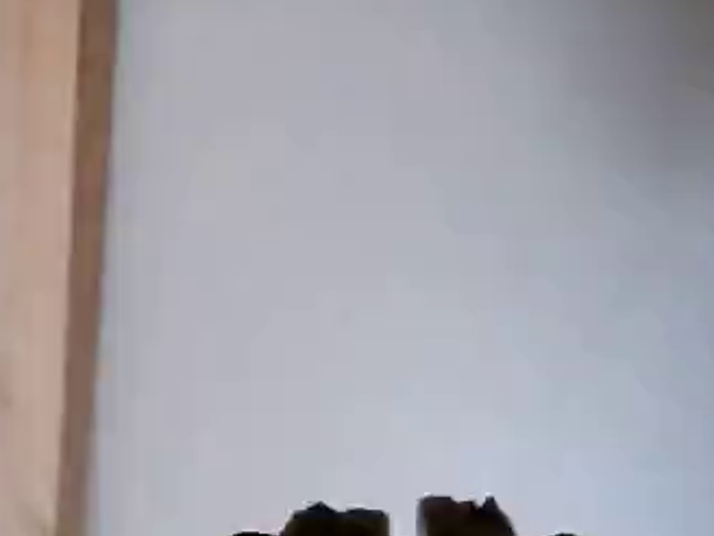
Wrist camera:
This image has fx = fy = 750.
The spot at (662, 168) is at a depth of 10cm.
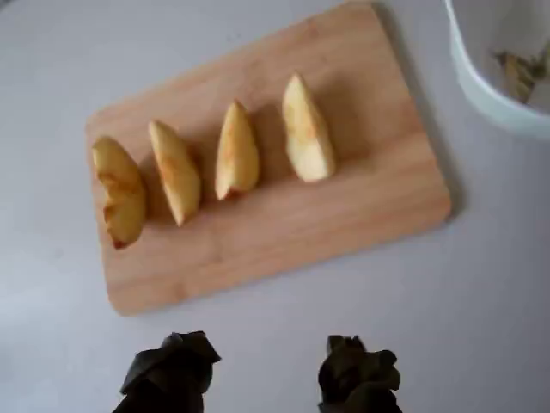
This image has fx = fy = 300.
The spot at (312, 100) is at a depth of 21cm.
